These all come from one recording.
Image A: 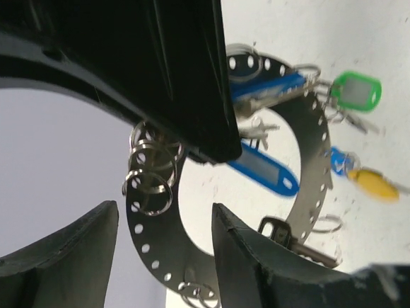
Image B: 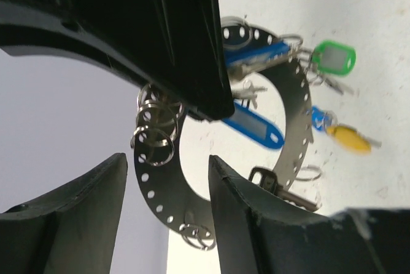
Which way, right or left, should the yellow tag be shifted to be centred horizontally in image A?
left
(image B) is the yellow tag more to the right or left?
right
